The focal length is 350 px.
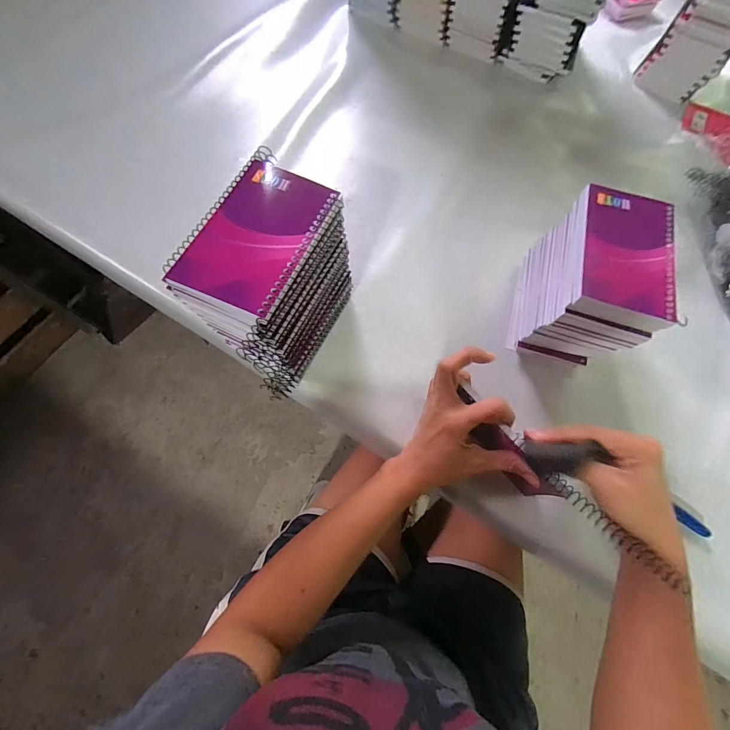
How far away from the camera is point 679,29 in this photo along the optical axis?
1.660 ft

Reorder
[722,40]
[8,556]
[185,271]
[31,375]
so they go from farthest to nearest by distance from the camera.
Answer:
[31,375]
[8,556]
[722,40]
[185,271]

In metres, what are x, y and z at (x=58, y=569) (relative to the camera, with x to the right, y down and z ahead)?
(-0.853, 0.571, 0.980)

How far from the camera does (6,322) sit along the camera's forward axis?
1.024m

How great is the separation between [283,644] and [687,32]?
90.3 cm

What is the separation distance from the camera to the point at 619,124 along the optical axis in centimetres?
54.4

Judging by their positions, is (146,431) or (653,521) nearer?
(653,521)

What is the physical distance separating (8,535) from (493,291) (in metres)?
1.495

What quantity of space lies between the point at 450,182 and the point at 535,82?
10.24 inches

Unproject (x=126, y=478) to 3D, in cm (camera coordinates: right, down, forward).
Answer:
(-71.0, 33.8, 104.7)

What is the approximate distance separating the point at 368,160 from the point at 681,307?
0.455m

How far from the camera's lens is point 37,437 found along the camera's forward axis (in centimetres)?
122.7

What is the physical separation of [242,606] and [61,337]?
51.03 inches

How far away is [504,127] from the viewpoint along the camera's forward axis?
1.769 feet

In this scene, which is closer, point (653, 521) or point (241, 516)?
point (653, 521)

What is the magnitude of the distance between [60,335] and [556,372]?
1435 mm

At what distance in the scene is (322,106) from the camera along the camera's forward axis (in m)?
0.539

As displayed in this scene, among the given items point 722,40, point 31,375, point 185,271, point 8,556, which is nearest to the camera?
point 185,271

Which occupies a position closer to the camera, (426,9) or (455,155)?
(455,155)

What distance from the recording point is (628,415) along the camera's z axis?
393 mm

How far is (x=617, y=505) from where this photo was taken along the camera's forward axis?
26.7cm

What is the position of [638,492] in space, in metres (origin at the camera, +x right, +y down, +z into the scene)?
(0.203, 0.095, 0.261)

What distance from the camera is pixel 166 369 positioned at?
3.774 feet
